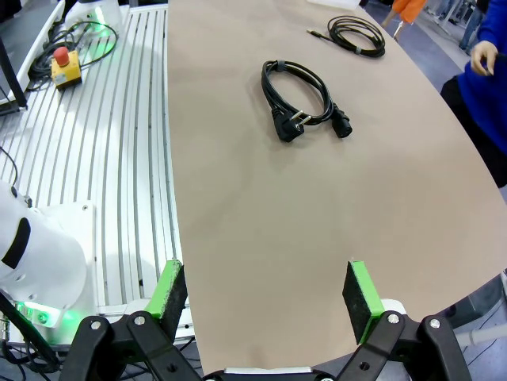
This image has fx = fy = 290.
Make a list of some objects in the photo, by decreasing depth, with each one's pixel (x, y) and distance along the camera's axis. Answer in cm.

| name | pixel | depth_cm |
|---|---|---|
| black power cord | [40, 70] | 58.8 |
| black power cord | [336, 26] | 58.3 |
| coiled black cable | [273, 98] | 40.6 |
| black power cord | [289, 122] | 37.2 |
| black power cord | [36, 345] | 28.5 |

